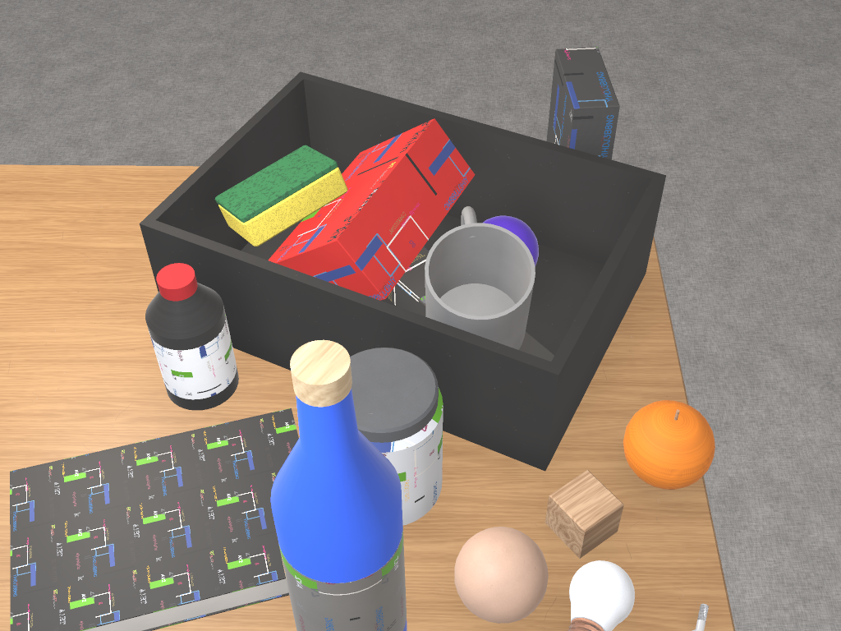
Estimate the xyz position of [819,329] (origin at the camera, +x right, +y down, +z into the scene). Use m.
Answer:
(0.733, 0.026, 1.850)

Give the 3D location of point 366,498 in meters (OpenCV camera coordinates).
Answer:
(-0.030, 0.101, 0.554)

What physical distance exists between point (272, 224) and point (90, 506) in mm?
278

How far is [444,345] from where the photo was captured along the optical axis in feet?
2.531

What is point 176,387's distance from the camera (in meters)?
0.849

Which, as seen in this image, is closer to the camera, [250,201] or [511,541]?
[511,541]

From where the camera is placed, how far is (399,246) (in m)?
0.857

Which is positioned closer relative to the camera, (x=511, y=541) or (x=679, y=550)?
(x=511, y=541)

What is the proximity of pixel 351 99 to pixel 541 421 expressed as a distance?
1.311 ft

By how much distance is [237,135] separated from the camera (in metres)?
0.940

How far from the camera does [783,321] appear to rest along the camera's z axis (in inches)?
73.44

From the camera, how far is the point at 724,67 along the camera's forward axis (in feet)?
8.070

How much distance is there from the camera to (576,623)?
2.275 ft

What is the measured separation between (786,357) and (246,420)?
1.261 m

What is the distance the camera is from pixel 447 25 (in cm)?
260.9

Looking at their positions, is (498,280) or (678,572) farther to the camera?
(498,280)

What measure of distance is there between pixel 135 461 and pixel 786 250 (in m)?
1.553
